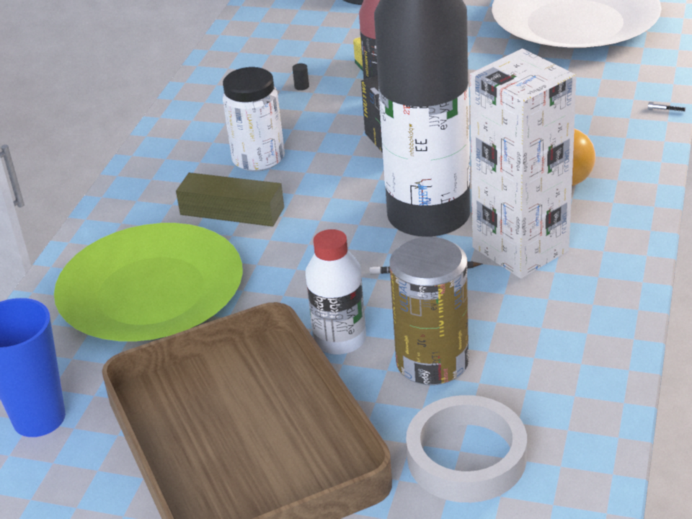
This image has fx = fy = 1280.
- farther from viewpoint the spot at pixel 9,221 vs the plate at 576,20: the spot at pixel 9,221
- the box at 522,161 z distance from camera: 1.16 metres
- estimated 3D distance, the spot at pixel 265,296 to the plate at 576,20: 0.65 metres
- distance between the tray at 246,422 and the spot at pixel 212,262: 0.23 metres
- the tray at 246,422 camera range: 1.11 metres
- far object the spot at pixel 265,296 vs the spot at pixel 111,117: the spot at pixel 111,117
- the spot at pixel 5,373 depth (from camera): 1.07 metres
